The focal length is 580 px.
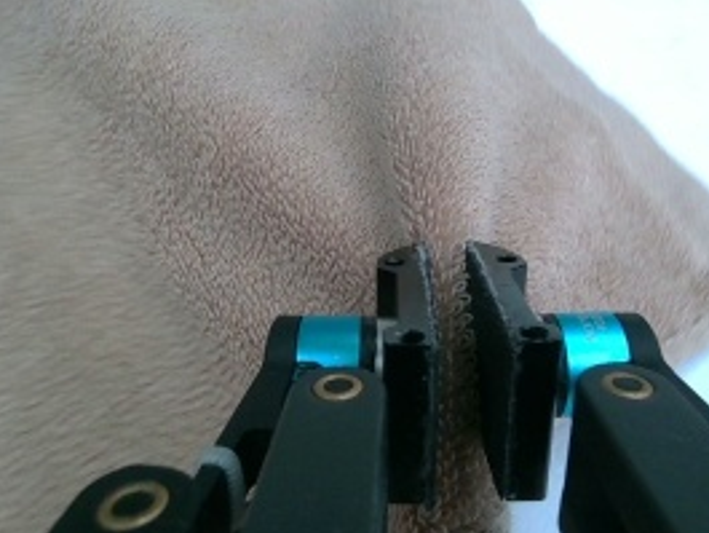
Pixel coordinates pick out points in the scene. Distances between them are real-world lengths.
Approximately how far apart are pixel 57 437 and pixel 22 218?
0.067 meters

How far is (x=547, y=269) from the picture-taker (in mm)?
123

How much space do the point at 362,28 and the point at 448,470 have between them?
0.128 metres

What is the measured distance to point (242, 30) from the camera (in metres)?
0.180

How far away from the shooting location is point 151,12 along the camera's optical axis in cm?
18.4

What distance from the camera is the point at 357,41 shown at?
168mm

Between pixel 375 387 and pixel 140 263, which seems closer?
pixel 375 387

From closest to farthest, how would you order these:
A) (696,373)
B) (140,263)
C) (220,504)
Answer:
(220,504) → (696,373) → (140,263)

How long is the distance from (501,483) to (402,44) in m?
0.119

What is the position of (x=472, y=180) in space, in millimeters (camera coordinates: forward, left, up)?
(128, -26, 19)

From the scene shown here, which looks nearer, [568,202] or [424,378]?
[424,378]

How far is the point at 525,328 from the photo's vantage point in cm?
7.8

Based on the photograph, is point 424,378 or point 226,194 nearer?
point 424,378

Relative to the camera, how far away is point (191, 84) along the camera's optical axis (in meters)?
0.169

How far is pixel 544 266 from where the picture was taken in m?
0.123

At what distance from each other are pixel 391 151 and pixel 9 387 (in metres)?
0.098

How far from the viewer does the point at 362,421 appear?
0.064 m

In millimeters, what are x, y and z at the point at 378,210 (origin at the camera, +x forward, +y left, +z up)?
(129, -5, 12)

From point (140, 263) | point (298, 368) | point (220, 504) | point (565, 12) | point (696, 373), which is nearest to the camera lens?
point (220, 504)

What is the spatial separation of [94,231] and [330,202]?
0.214 ft

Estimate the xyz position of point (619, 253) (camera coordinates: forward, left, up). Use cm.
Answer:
(12.9, -6.0, 0.3)

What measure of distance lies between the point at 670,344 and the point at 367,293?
0.063 meters

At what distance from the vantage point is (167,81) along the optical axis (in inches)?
6.71
